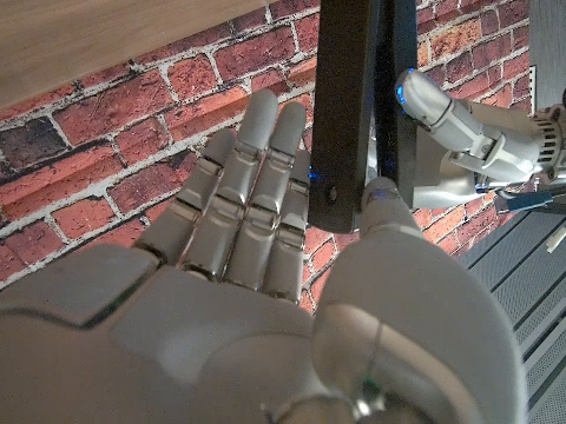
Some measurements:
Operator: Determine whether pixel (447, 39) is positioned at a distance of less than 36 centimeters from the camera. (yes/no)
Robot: no
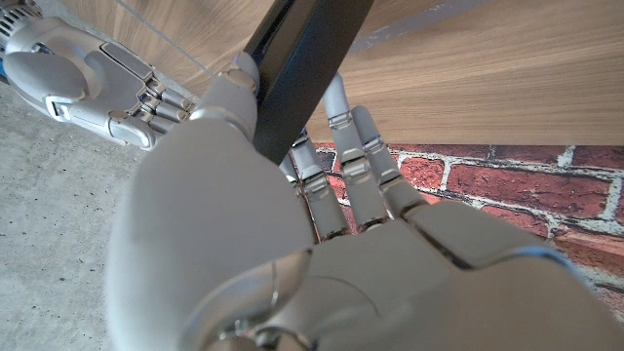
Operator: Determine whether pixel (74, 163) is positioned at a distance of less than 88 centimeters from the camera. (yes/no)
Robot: yes
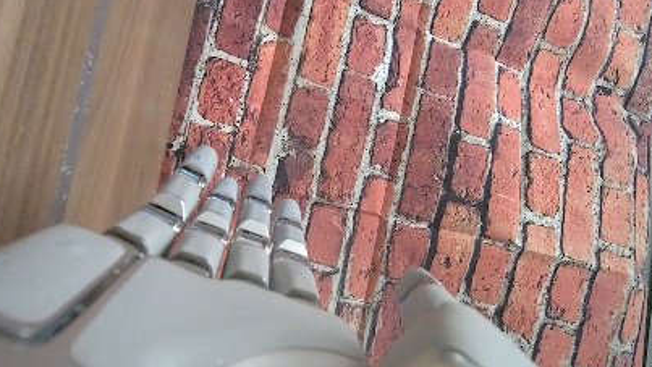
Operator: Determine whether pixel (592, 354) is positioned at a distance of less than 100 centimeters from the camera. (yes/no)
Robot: yes
